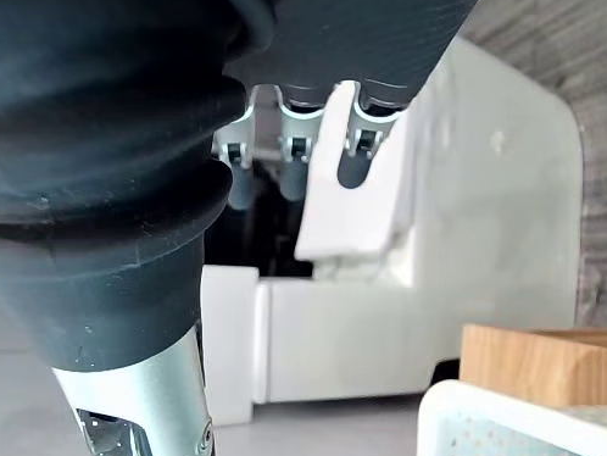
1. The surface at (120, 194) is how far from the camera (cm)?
4.5 centimeters
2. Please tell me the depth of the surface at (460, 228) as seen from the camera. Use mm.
604 millimeters
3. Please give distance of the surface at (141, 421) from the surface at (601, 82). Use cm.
96.2 centimeters
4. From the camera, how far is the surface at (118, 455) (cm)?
6.7 centimeters
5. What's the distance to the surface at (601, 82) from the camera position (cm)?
74.2 centimeters
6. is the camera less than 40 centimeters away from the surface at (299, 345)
no
